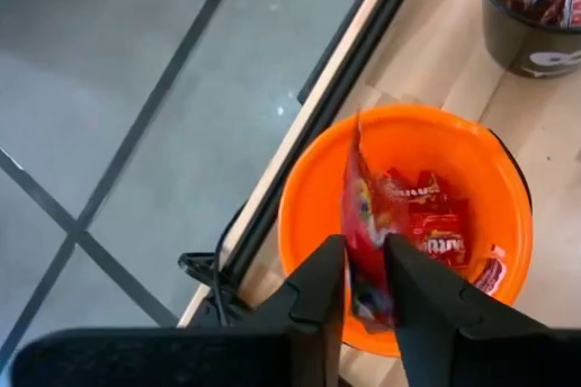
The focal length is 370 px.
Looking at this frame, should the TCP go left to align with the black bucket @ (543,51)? nope
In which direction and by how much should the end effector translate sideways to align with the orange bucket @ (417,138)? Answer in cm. Probably 5.4 cm right.
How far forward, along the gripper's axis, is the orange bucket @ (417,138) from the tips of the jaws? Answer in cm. The orange bucket @ (417,138): 17.7 cm.
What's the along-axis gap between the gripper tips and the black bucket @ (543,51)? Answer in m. I'd say 0.213 m.
